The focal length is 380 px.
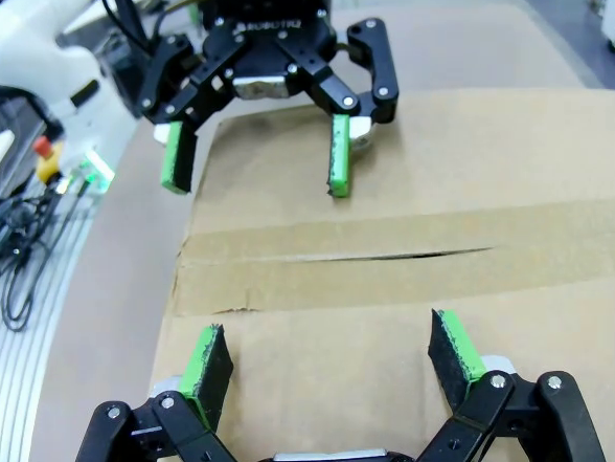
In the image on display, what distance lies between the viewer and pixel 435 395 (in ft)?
0.394

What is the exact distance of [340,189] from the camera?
169 mm

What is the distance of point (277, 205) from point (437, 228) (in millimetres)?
77

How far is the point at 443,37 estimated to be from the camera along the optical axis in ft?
1.529

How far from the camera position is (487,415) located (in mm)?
75

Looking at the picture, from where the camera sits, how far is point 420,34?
481 millimetres

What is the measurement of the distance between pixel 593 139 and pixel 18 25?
1.974 ft

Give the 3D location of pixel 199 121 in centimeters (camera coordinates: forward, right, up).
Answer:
(21.5, -6.5, 6.6)

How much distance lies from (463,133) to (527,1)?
310.1 cm

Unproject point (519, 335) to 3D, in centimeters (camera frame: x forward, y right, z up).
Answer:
(12.4, 8.0, -3.9)

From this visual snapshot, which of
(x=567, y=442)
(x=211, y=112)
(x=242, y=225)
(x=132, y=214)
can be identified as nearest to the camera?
(x=567, y=442)

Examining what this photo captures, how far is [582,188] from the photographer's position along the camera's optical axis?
6.07 inches

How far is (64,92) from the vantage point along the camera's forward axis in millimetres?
462

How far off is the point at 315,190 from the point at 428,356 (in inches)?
3.80

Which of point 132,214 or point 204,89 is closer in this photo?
point 204,89

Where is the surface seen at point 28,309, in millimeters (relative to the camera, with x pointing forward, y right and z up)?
(520, -482, -132)

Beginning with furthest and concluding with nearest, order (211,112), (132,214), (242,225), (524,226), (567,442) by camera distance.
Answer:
(132,214) → (211,112) → (242,225) → (524,226) → (567,442)

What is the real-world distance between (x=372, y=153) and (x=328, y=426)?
134 mm

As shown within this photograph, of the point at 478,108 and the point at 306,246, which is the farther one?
the point at 478,108

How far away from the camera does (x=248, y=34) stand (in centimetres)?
20.2

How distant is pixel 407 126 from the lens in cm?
20.2

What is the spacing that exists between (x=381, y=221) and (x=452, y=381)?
8.3 cm

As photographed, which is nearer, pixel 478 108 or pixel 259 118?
pixel 478 108
